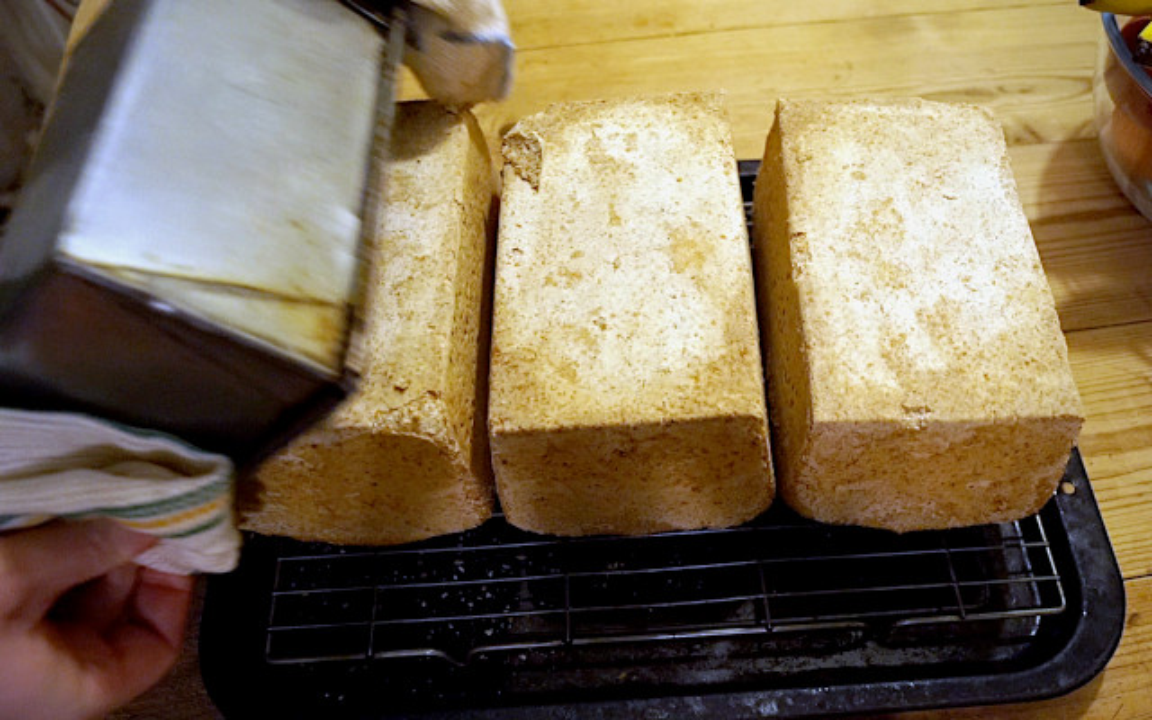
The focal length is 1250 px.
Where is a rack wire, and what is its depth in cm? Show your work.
Pixel: (654, 591)
Opposite edges: (270, 607), (1059, 575)
Size in pixels = √((1059 − 270)² + (607 − 575)²) = 790 px
Physical size ≈ 35.0 cm
Distance from the camera = focal length × physical size / size in pixels = 1250 × 35.0 / 790 = 55.4 cm
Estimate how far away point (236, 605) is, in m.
0.548
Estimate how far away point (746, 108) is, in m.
0.715
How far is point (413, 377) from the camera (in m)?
0.485
